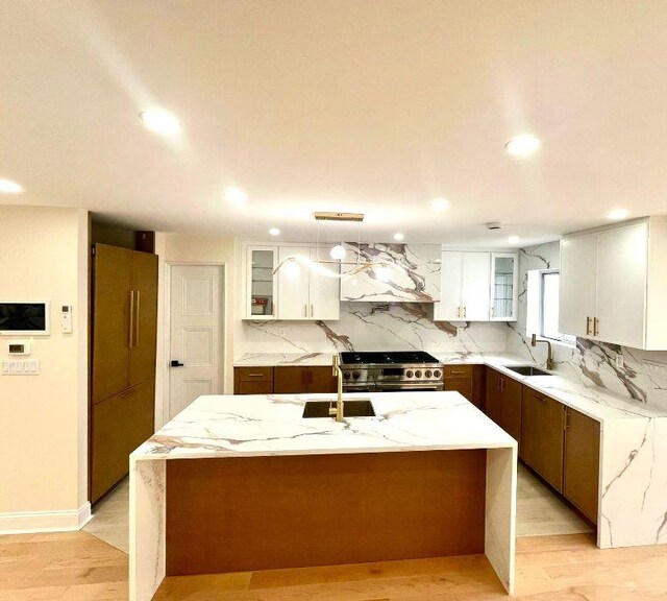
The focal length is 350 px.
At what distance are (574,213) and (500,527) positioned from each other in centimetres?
207

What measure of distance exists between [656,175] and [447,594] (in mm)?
2361

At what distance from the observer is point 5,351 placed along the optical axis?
2.45 meters

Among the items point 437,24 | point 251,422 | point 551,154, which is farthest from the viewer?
point 251,422

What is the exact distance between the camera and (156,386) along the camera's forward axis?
3.71 meters

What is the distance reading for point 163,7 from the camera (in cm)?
72

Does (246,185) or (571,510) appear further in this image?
(571,510)

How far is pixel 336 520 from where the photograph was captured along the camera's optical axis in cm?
207

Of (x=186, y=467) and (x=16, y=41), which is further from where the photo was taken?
(x=186, y=467)

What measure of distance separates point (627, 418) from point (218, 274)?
3.80 m

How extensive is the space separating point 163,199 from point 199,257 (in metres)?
1.64

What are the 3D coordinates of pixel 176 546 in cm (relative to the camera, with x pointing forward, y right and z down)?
(198, -89, 139)

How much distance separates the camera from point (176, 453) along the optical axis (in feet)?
5.50

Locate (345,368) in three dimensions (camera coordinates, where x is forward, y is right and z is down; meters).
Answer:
(3.78, 0.13, 0.74)

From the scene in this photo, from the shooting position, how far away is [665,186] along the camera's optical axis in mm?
1804

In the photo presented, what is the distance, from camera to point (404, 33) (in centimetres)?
78

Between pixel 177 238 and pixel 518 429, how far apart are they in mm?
4007

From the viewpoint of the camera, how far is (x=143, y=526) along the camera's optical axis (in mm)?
1736

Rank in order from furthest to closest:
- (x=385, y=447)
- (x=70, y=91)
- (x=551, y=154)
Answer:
(x=385, y=447) > (x=551, y=154) > (x=70, y=91)

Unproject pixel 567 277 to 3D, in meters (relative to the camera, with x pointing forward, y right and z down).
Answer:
(3.25, 2.17, -0.22)

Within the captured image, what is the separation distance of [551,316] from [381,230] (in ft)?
7.61

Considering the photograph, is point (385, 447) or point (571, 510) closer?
point (385, 447)

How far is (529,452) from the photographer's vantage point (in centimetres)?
322
